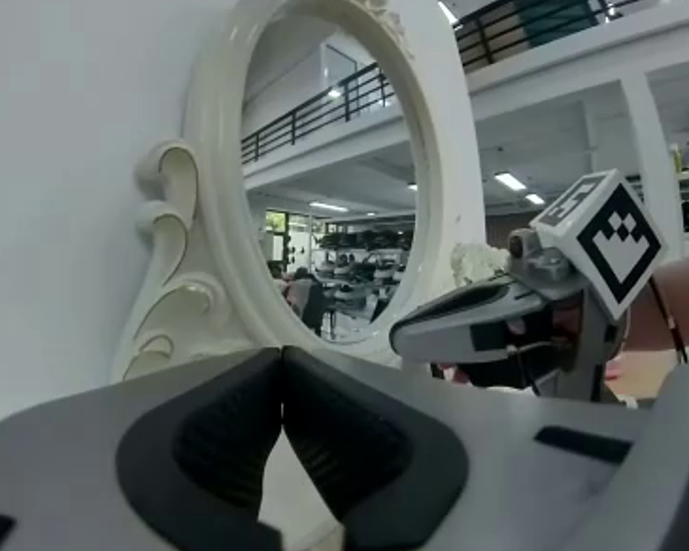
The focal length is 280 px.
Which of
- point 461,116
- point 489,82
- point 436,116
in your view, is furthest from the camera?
point 489,82

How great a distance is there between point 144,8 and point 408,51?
520 millimetres

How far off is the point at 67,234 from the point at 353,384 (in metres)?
0.296

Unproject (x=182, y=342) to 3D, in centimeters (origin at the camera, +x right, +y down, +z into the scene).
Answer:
(-15.1, 7.1, 24.9)

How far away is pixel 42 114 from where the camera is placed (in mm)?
153

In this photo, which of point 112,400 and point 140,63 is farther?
point 140,63

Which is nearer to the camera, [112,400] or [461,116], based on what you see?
[112,400]

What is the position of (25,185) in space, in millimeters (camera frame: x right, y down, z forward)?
(-299, -69, 158)

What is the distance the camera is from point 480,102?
2.388 meters

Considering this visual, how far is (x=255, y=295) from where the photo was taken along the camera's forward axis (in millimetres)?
290

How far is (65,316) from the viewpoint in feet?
0.666

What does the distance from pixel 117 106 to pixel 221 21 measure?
16.1 cm

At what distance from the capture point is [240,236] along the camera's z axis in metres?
0.269

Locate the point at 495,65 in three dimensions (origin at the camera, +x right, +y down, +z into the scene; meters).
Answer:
(1.523, -1.845, 2.151)

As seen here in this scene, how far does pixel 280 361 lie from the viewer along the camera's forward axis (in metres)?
0.108

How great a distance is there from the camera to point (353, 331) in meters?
0.483

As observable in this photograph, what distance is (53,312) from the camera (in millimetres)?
195

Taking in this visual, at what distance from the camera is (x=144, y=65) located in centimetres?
21.5

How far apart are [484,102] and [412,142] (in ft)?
8.198

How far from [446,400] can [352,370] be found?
3.2 centimetres

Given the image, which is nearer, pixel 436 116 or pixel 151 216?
pixel 151 216

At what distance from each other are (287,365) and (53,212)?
27.9 cm

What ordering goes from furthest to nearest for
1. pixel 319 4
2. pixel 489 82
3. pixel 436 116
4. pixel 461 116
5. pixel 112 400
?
1. pixel 489 82
2. pixel 461 116
3. pixel 436 116
4. pixel 319 4
5. pixel 112 400
